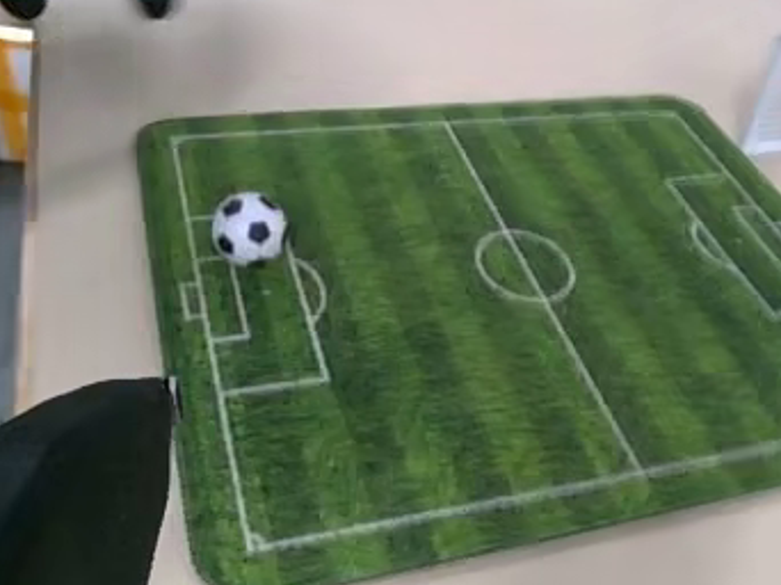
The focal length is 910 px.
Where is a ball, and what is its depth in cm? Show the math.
Pixel: (250, 227)
Opposite edges: (213, 228), (286, 228)
Size in the image = 286 - 213 = 73 px
Actual size ~ 2.2 cm
Distance = focal length * actual size / size in the image = 910 * 2.2 / 73 = 27.4 cm
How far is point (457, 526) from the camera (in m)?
0.222
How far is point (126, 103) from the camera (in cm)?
33.9
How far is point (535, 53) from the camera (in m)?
0.414
